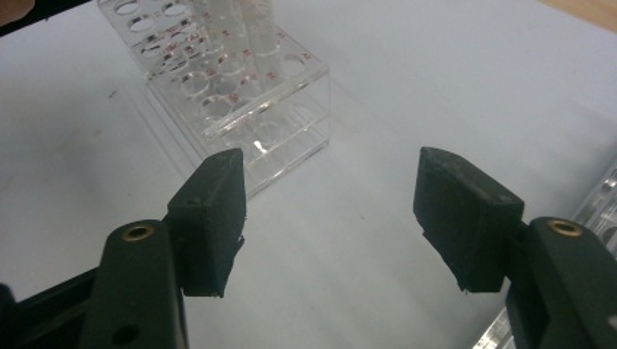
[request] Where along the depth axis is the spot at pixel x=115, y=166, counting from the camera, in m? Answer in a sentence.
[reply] From the viewpoint of this photo, the spot at pixel x=115, y=166 is 0.230m away.
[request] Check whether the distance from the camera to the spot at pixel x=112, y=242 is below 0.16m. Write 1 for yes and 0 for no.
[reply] 1
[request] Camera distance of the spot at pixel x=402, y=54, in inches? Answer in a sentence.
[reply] From where the picture was taken, the spot at pixel x=402, y=54 is about 10.9in away.
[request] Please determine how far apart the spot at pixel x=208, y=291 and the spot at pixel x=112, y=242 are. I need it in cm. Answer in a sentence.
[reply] The actual distance between the spot at pixel x=208, y=291 and the spot at pixel x=112, y=242 is close to 2.4cm.
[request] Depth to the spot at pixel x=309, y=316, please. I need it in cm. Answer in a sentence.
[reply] Looking through the camera, the spot at pixel x=309, y=316 is about 17.4cm away.
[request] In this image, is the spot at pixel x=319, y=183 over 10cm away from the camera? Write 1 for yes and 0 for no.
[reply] 1
